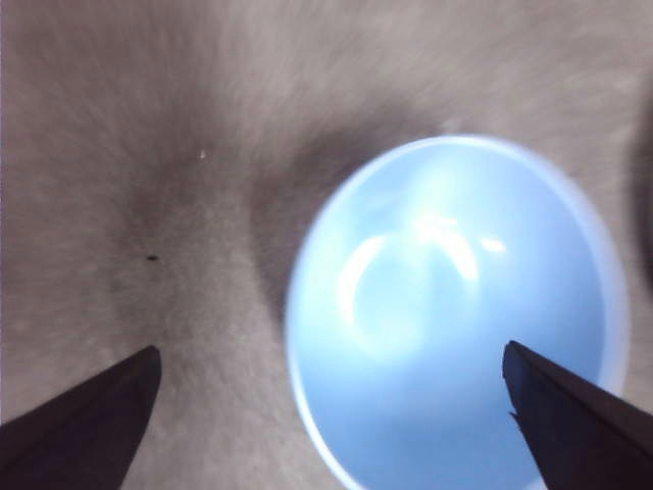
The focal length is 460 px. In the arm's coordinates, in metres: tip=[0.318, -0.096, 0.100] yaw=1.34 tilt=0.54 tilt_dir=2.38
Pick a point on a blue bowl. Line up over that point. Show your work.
Blue bowl: at (456, 247)
Spot straight below the gripper: (294, 337)
Gap right in the picture: about 0.078 m
Gap up in the picture: about 0.038 m
Picture right, in the arm's axes = (cos(yaw), sin(yaw)) = (cos(1.34), sin(1.34)) = (0.229, 0.973)
Picture up, in the arm's axes = (-sin(yaw), cos(yaw)) = (-0.973, 0.229)
Move = gap right * picture right + gap up * picture up = 0.078 * (0.229, 0.973) + 0.038 * (-0.973, 0.229) = (-0.019, 0.085) m
New position = tip + move = (0.318, -0.096) + (-0.019, 0.085) = (0.299, -0.011) m
Length of the move = sqrt((-0.019)^2 + 0.085^2) = 0.087 m
Already lined up (within 0.02 m)? 0.087 >= 0.02, so no
